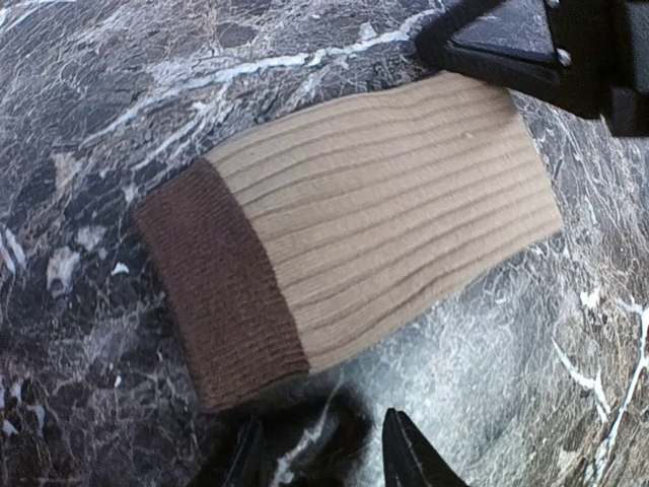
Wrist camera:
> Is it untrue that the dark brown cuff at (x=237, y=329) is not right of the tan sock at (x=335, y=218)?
no
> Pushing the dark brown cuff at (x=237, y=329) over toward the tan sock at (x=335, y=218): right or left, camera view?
right
